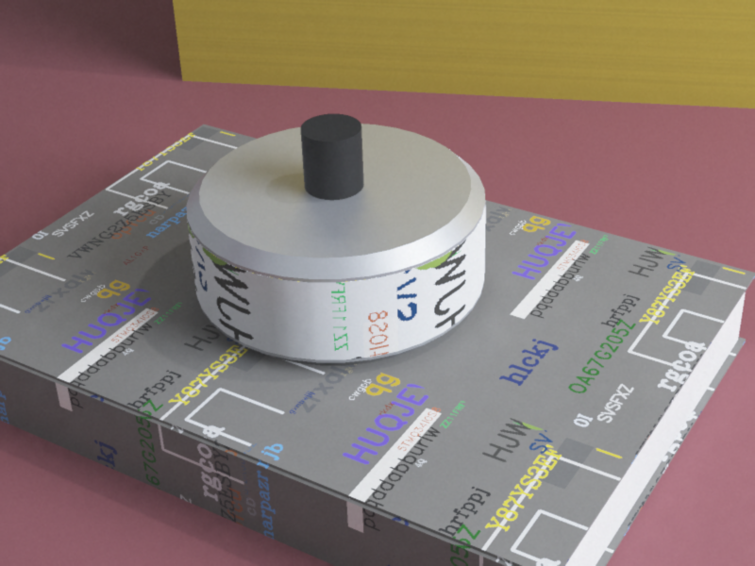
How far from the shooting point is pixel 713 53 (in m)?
0.525

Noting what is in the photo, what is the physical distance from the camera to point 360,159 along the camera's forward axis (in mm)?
360

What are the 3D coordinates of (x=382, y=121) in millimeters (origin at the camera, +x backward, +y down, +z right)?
(-535, -66, 2)

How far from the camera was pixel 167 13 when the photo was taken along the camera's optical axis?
63.9 centimetres

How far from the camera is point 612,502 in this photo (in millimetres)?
322

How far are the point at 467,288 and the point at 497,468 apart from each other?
0.061 metres

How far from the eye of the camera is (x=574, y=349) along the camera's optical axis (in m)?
0.359

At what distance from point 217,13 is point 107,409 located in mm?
252

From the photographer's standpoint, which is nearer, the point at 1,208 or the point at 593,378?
the point at 593,378

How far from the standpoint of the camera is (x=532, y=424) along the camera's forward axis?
13.12 inches

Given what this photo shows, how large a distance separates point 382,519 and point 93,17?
40.3 centimetres

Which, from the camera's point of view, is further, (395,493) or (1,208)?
(1,208)

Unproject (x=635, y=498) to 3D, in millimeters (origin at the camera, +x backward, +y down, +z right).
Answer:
(-343, 57, 68)

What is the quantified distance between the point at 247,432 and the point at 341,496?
3.4cm

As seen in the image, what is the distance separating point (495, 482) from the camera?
1.036 feet

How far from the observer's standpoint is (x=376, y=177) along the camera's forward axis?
372mm

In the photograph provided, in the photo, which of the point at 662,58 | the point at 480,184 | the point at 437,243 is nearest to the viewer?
the point at 437,243

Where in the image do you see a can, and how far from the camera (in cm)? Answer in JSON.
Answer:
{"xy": [338, 253], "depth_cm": 33.9}
